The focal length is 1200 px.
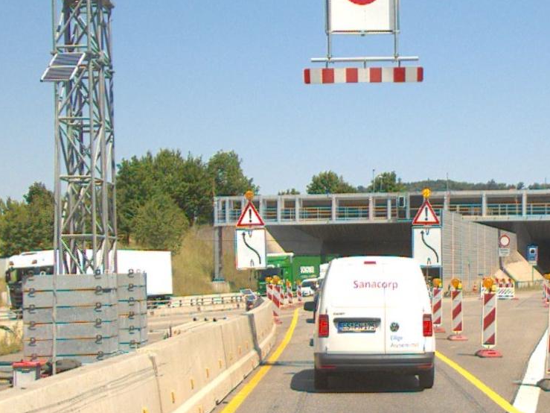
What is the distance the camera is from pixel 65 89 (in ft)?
67.3

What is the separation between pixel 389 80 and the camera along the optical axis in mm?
20343

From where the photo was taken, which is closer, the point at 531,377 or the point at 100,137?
the point at 531,377

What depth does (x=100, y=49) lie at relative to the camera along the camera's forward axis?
20725 millimetres

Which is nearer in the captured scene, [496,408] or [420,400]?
[496,408]

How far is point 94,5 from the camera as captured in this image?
2108 cm

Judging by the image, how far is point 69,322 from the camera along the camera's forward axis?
18.8 meters

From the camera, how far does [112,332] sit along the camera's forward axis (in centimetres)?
1882

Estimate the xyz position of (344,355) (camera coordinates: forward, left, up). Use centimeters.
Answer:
(1625, -95, -192)

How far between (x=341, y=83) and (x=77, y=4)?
15.2 ft

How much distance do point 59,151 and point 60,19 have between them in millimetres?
2108

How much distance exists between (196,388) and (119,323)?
6.41 meters

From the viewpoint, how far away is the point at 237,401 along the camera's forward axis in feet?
50.7

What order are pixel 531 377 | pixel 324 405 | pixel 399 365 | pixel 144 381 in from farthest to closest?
pixel 531 377, pixel 399 365, pixel 324 405, pixel 144 381

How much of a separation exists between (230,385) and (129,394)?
271 inches

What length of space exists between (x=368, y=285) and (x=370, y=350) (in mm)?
842

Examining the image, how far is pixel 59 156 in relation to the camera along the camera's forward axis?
19.8 meters

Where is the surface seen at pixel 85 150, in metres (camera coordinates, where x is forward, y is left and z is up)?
(21.37, 3.24, 0.90)

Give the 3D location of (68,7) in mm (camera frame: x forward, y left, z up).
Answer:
(20826, 3401, 3143)

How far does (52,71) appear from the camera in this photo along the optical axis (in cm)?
1817

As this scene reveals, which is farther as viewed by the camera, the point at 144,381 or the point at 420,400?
the point at 420,400

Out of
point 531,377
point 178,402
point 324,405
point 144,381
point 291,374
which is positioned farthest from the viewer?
point 291,374

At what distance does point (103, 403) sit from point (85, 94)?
12627 millimetres
